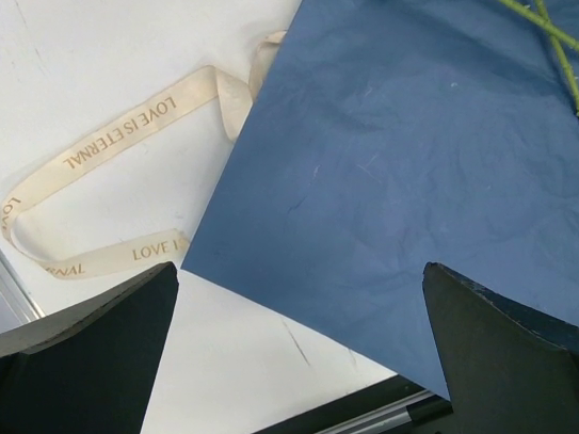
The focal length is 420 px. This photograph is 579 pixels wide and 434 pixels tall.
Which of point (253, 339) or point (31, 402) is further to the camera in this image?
point (253, 339)

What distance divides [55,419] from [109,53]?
12.88 inches

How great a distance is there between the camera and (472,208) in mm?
329

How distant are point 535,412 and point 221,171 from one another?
302 mm

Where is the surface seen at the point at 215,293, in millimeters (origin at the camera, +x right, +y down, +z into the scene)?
(-66, 70, 371)

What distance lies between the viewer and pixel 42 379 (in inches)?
2.90

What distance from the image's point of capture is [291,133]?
330 millimetres

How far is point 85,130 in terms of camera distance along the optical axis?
355mm

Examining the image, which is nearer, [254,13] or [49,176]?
[254,13]

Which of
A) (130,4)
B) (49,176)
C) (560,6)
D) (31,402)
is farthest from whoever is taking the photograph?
(49,176)

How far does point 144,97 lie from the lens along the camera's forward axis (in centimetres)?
34.3

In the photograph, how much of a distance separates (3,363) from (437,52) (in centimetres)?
32.1

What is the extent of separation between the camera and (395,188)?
0.332m

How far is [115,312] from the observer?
0.333 ft

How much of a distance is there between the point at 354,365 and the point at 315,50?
267 mm

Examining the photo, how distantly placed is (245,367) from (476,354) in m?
0.314

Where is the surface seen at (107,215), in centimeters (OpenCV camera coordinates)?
(-16.0, 0.0, 36.8)

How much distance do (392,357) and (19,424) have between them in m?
0.336

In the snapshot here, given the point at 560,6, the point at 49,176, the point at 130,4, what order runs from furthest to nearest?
the point at 49,176
the point at 130,4
the point at 560,6

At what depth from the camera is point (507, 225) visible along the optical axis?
328 mm

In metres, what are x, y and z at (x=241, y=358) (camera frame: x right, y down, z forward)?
(-0.045, 0.132, 0.382)

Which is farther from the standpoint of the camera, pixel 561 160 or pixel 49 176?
pixel 49 176

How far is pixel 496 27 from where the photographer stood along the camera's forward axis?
0.300 meters
